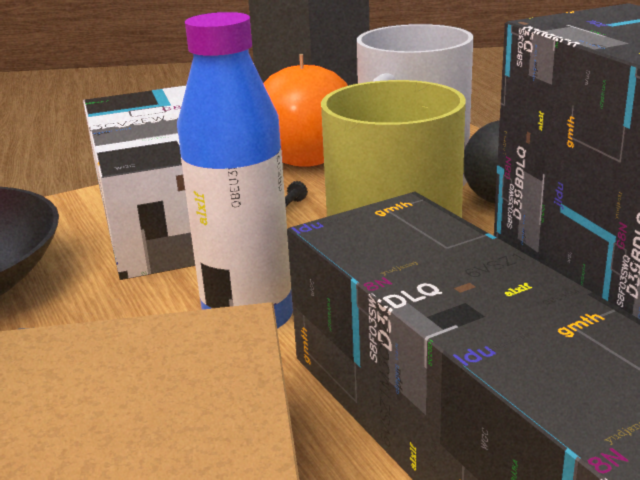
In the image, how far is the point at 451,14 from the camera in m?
3.728

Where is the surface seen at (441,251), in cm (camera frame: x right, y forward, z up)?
(5.2, 35.2, -0.5)

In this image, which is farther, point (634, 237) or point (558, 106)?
point (558, 106)

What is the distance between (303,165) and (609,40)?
1.120ft

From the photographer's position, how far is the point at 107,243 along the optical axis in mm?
540

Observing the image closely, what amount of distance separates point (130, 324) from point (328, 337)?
87mm

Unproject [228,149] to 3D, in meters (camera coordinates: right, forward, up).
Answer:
(-0.043, 0.387, 0.042)

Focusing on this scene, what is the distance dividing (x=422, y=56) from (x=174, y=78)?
125.55 inches

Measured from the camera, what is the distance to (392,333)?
31.7 centimetres

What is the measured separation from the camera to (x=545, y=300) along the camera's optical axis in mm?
314

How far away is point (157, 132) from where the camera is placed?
527 mm

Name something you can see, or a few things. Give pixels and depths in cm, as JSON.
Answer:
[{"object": "bottle", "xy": [233, 171], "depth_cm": 39.2}]

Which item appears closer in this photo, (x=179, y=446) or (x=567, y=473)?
(x=567, y=473)

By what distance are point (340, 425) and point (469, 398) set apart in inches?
3.99

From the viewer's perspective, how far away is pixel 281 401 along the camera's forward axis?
0.974 feet

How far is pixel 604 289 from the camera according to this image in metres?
0.320

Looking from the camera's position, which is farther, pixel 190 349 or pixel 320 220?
pixel 320 220

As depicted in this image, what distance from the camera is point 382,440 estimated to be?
350 mm
